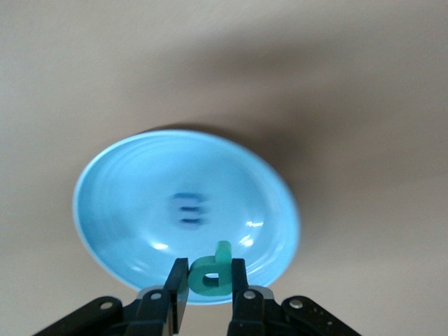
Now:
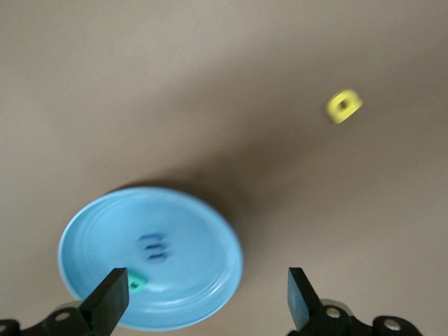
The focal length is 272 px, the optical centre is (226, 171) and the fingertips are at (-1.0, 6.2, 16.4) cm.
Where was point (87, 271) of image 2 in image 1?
[105, 222]
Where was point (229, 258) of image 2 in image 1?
[280, 240]
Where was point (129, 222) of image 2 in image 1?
[166, 173]
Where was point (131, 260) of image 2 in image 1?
[159, 218]
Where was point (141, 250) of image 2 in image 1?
[173, 210]
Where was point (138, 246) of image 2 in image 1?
[170, 204]
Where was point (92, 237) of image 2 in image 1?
[117, 182]
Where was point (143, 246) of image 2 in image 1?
[177, 205]
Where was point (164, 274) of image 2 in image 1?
[194, 243]
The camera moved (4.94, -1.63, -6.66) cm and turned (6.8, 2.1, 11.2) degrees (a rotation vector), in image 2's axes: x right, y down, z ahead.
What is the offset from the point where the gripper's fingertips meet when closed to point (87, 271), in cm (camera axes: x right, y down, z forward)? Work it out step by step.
Match in image 1: (105, 222)
Lens distortion: small
With the camera's turn undone = (105, 222) rotated by (-6.8, -2.1, -11.2) degrees = (105, 282)
Disparity in x = 105 − 87 = 18 px
Pixels from centre = 105 − 226 = -121 px
Depth = (focal length × move right − pixels from centre × move ahead) ÷ disparity = (272 × 4.94 − (-121) × (-6.66)) ÷ 18 = (1343.68 − 805.86) ÷ 18 = 537.82 ÷ 18 = 29.9 cm
Right of the camera ≈ -15.4 cm
Down from the camera ≈ 11.2 cm
From the fingertips = (right, down, depth) − fingertips = (-15.4, 11.2, 29.9) − (-1.0, 6.2, 16.4) = (-14.4, 5.0, 13.5) cm
Between the fingers? no
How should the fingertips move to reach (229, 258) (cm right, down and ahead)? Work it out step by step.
Match in image 1: (280, 240)
Lens distortion: small
With the camera's turn undone = (280, 240) rotated by (-6.8, -2.1, -11.2) degrees = (287, 263)
Disparity in x = 287 − 229 = 58 px
Pixels from centre = 287 − 226 = 61 px
Depth = (focal length × move right − pixels from centre × move ahead) ÷ disparity = (272 × 4.94 − 61 × (-6.66)) ÷ 58 = (1343.68 − (-406.26)) ÷ 58 = 1749.94 ÷ 58 = 30.2 cm
Right of the camera ≈ 0.4 cm
Down from the camera ≈ 9.8 cm
From the fingertips = (right, down, depth) − fingertips = (0.4, 9.8, 30.2) − (-1.0, 6.2, 16.4) = (1.4, 3.6, 13.8) cm
Between the fingers? no
